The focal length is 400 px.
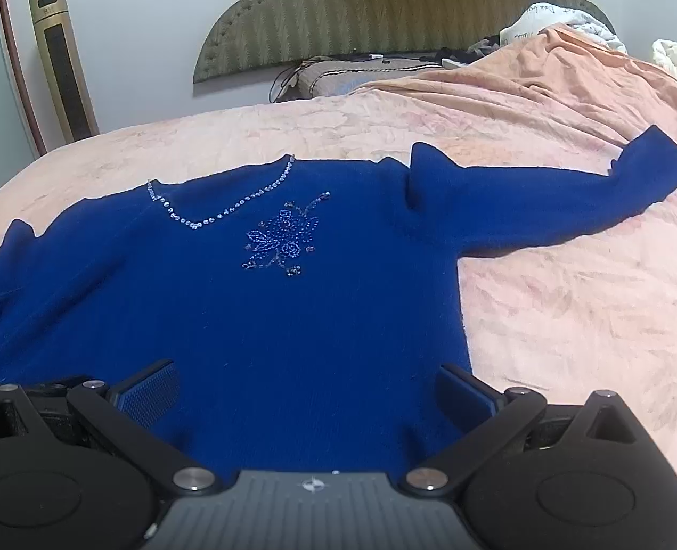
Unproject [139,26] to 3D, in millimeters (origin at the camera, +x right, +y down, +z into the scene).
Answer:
(-733, -940, 1142)

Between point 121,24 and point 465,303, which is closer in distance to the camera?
point 465,303

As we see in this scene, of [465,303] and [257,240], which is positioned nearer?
[465,303]

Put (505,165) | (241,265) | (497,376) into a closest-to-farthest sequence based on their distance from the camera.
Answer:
(497,376) → (241,265) → (505,165)

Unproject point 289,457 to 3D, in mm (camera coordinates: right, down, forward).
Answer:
(-22, 85, 170)

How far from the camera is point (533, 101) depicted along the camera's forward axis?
1.665ft

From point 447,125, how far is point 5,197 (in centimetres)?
75.7

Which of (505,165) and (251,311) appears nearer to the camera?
(251,311)

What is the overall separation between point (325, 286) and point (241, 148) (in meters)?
0.328

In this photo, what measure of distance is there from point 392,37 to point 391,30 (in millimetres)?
30

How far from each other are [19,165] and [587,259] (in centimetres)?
171.8

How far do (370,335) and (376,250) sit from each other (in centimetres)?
8.3

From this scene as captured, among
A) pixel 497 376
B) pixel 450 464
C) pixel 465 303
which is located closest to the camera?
pixel 450 464

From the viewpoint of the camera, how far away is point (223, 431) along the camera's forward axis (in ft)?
0.595

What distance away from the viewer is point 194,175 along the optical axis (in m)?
0.455

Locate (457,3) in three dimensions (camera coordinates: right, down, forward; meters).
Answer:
(0.508, -1.104, 1.299)

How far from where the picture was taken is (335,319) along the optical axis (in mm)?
239

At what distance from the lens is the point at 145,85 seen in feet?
4.208

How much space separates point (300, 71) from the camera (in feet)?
4.155

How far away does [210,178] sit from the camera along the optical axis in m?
0.403

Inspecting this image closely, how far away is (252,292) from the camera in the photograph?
264 mm

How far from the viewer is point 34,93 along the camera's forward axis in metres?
1.140

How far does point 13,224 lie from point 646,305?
1.981 feet
